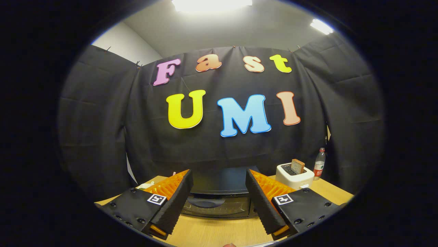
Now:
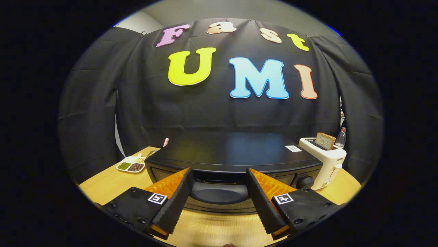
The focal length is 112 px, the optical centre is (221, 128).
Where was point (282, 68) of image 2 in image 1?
[264, 102]
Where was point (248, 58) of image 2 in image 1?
[234, 97]
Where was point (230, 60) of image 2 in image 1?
[218, 102]
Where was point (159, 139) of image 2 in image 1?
[167, 171]
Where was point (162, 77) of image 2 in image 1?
[163, 120]
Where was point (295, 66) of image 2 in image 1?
[277, 94]
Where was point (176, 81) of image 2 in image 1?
[176, 124]
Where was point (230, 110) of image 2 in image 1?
[221, 147]
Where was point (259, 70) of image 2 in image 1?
[243, 109]
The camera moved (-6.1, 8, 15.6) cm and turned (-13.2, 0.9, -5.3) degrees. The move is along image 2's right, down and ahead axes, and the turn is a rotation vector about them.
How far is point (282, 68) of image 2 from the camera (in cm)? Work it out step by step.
Same point in image 1: (264, 102)
Lens distortion: too large to triangulate
Estimated depth ≈ 54.8 cm
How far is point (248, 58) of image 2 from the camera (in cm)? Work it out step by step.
Same point in image 1: (234, 97)
Lens distortion: too large to triangulate
Estimated depth ≈ 55.3 cm
